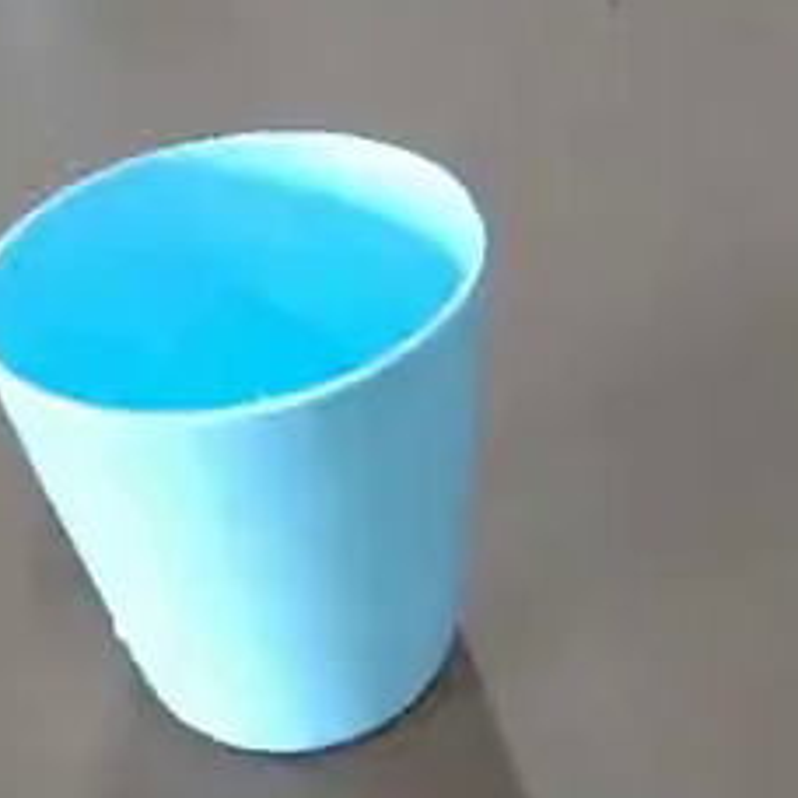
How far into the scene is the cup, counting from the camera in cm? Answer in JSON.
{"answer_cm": 17.6}

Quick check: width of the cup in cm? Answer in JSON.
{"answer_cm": 6.8}

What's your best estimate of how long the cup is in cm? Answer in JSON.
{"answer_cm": 10.1}

